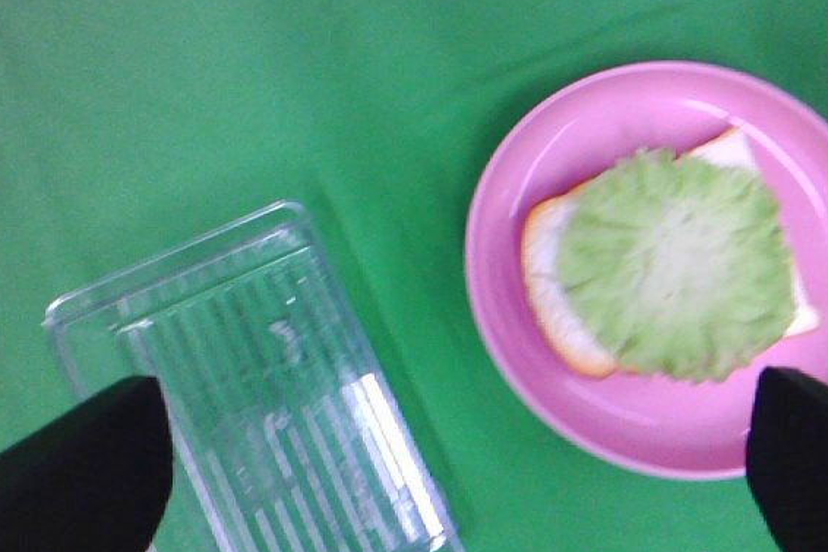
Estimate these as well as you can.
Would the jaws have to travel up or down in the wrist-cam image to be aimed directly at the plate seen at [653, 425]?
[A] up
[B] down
[B]

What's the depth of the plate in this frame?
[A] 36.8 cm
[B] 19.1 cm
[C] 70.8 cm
[A]

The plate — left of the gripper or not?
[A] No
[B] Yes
[A]

